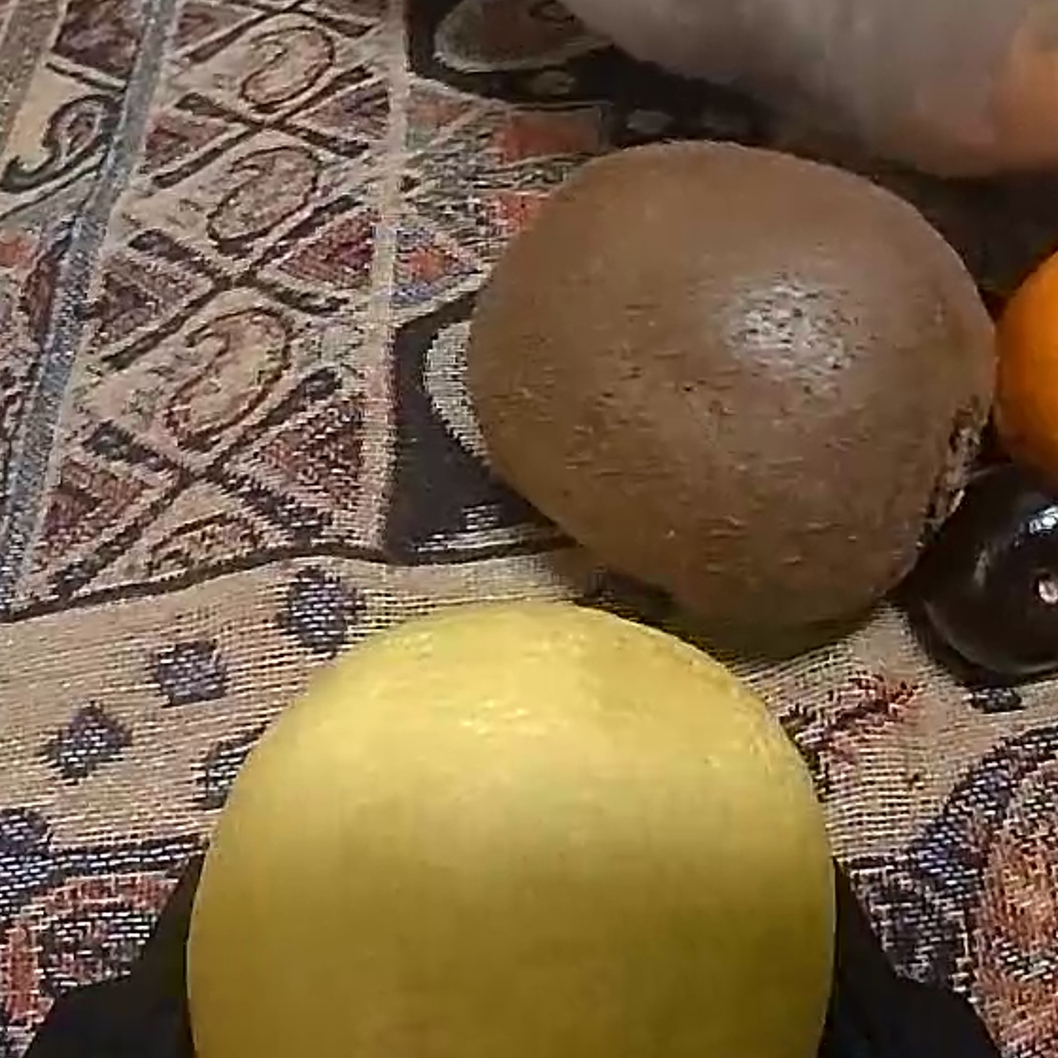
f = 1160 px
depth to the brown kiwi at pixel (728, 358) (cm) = 11.4
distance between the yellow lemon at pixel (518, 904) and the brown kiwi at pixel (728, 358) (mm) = 61
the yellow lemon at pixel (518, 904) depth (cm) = 8.0
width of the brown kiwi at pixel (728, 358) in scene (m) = 0.057
